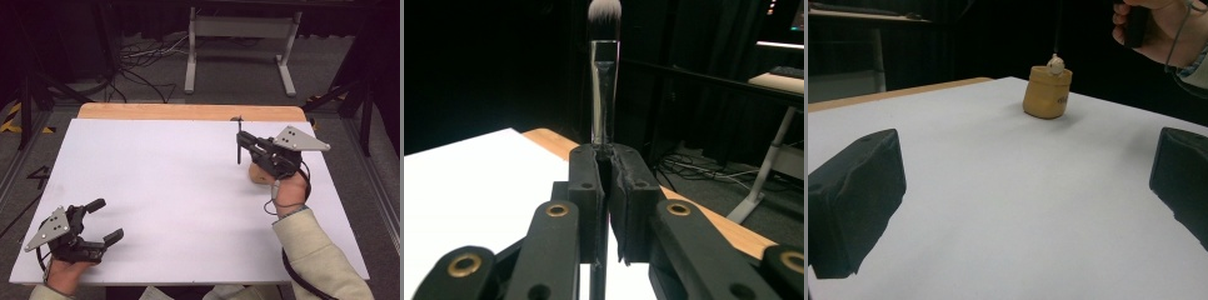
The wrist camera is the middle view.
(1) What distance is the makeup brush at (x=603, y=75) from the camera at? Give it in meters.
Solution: 0.092 m, roughly.
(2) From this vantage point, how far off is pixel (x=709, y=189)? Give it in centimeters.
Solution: Pixel (x=709, y=189) sits about 175.4 cm away.
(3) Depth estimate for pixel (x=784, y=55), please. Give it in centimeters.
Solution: 162.2 cm from the camera.
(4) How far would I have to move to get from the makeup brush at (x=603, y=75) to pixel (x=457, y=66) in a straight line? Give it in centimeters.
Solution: Around 113.3 cm, point to point.
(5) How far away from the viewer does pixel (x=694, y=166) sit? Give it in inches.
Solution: Depth: 77.4 in.
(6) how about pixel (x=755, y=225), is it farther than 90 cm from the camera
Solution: Yes
